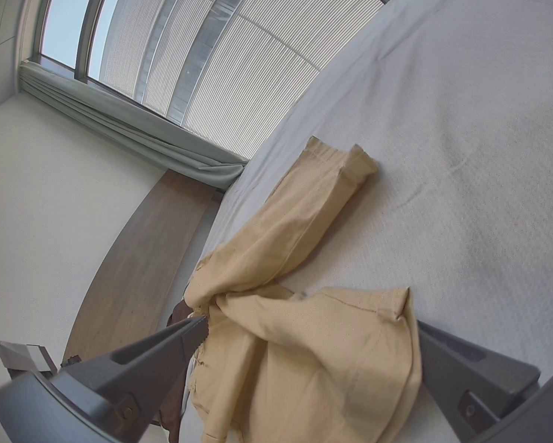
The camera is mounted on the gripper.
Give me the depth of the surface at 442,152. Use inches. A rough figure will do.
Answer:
about 4 inches
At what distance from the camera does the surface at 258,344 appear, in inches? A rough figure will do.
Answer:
about 7 inches
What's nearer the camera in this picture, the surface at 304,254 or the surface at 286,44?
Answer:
the surface at 304,254
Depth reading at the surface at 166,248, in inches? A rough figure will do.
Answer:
about 40 inches
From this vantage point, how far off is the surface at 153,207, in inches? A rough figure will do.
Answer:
about 43 inches
